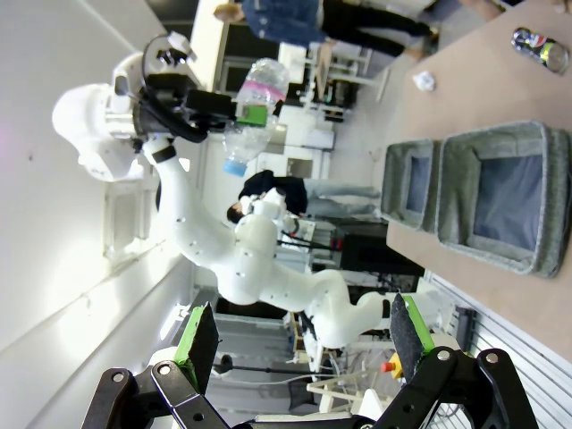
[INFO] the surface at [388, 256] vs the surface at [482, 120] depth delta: 4.7 ft
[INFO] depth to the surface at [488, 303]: 1.7 ft
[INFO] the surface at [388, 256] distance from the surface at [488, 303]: 5.0 ft
